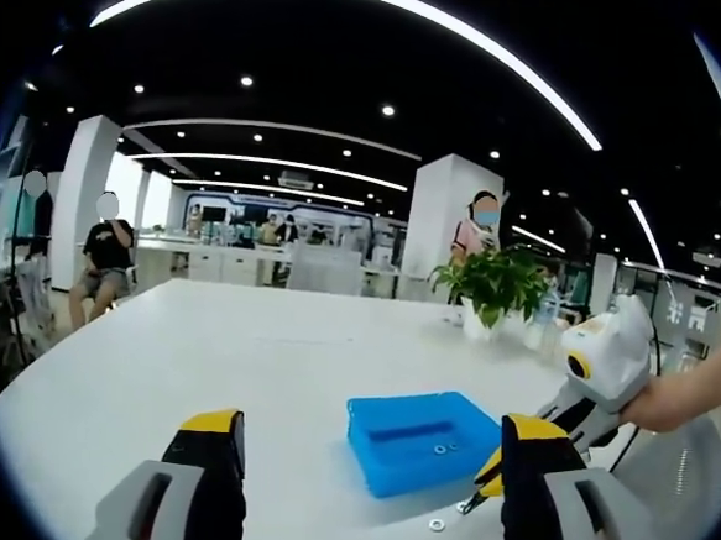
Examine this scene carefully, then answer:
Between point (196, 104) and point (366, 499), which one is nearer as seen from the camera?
point (366, 499)

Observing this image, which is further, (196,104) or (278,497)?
(196,104)

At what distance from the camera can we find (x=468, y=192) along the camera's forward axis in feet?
9.81

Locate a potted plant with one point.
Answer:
(497,291)

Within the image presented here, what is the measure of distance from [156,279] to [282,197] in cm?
314.3

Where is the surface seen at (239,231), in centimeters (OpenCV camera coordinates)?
(-237.6, -77.8, 469.0)

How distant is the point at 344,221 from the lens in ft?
16.81

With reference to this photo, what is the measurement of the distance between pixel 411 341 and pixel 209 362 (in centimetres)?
51.4

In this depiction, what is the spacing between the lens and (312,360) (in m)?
0.49

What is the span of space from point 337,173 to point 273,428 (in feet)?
16.35

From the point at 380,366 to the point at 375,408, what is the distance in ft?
0.73

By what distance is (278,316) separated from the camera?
0.72 meters

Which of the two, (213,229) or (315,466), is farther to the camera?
(213,229)

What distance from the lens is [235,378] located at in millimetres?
361

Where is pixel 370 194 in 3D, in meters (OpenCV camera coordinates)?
(0.188, -1.510, 5.058)

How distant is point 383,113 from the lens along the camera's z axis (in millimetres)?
2731

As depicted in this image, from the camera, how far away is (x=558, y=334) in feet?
1.81

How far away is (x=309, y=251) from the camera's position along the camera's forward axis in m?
1.74
